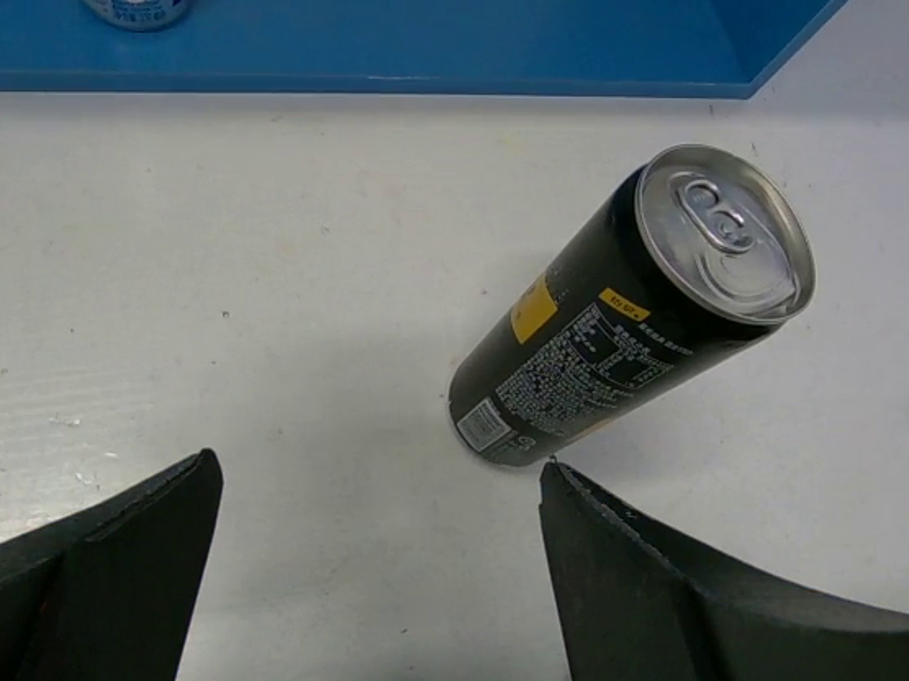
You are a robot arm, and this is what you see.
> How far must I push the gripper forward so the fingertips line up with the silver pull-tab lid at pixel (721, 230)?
Close to 5.9 centimetres.
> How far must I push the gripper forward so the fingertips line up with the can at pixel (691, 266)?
Close to 4.6 centimetres.
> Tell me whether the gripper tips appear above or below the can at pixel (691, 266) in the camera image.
In the camera image, the gripper tips are below the can at pixel (691, 266).
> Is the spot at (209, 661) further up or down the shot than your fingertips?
The spot at (209, 661) is further down in the shot.
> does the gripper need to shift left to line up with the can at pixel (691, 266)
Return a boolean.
False
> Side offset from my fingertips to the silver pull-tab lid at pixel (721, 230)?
Probably 8.8 centimetres to the right.
